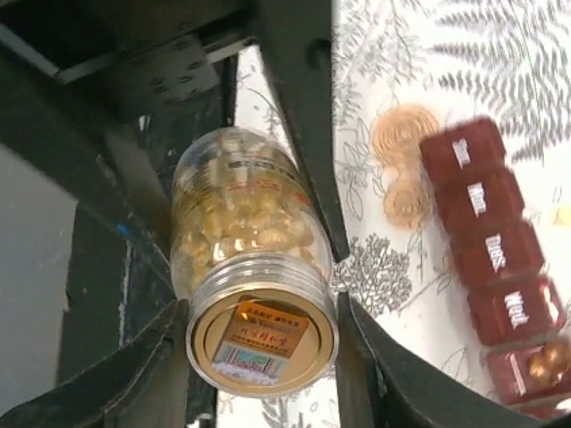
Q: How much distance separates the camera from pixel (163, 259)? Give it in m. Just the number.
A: 0.173
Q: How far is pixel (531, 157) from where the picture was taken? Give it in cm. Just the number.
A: 28.7
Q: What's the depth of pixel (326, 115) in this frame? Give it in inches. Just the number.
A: 6.2
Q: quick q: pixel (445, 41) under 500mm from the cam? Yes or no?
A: yes
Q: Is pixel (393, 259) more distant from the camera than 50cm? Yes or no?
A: no
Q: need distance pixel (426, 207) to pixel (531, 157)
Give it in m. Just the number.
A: 0.059
